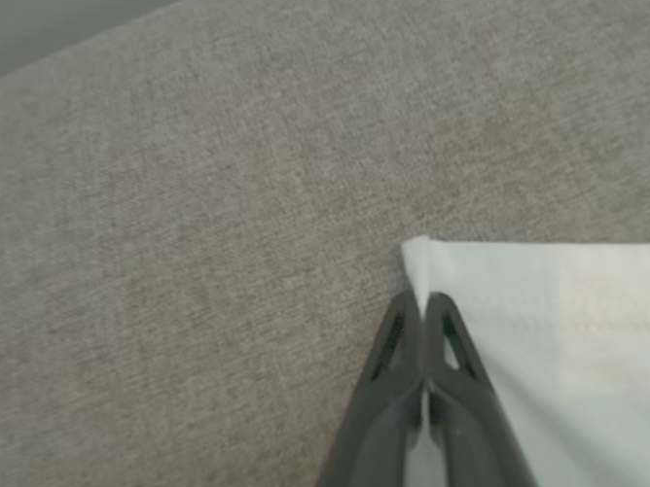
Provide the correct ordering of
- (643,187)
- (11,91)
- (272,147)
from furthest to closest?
(11,91) > (272,147) > (643,187)

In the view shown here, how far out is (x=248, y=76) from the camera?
0.425ft

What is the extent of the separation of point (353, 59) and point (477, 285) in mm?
65

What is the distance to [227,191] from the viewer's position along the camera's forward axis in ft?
0.398

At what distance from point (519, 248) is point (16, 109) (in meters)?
0.135

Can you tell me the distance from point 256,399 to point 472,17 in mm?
106

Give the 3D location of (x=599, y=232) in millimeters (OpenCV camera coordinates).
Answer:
(61, -3, 97)

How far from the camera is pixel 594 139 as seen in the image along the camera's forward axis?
10.2 centimetres

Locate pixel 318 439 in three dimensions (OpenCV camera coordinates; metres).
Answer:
(-0.001, 0.041, 0.100)

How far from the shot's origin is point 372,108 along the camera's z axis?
118mm

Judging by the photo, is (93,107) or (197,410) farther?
(93,107)

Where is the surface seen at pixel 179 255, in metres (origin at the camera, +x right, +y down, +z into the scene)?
(-0.032, 0.003, 0.120)

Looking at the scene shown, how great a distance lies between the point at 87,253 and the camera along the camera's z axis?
0.126 m

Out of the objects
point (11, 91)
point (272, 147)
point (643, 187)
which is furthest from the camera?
point (11, 91)

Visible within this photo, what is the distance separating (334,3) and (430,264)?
76 millimetres

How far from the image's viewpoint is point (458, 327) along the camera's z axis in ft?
0.290

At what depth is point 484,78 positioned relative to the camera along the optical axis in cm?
11.3

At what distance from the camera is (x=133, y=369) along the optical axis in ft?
0.376

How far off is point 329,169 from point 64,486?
9.0 cm

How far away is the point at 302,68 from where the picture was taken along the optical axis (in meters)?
0.126

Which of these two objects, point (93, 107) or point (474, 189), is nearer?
point (474, 189)

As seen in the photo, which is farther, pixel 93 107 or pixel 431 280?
pixel 93 107

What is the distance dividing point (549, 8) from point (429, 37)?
32mm
